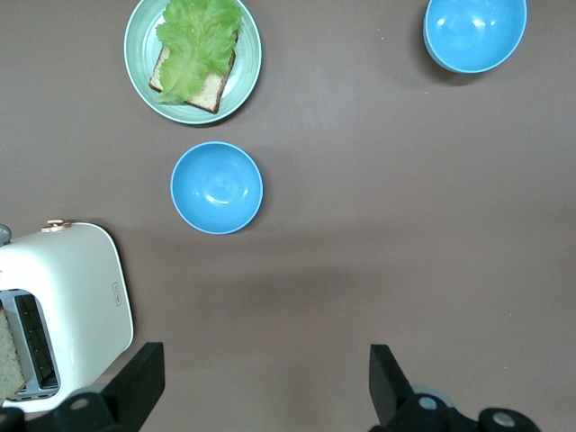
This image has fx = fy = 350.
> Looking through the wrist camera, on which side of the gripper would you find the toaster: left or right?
Left
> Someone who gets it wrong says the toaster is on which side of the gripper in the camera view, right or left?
Right
